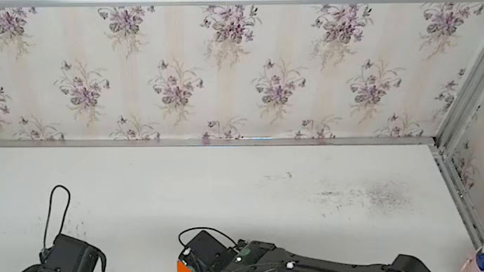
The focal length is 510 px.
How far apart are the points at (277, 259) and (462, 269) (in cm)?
45.9
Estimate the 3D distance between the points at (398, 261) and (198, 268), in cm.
30.8
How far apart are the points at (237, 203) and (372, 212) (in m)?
0.29
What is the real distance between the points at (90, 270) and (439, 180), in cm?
86.3
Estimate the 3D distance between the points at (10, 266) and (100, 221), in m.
0.42
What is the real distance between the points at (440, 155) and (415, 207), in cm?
24.2
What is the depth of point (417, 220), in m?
1.10
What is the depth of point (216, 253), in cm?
76.2
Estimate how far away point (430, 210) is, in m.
1.11
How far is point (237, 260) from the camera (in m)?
0.70
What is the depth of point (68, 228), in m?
1.07
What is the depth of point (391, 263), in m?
0.55
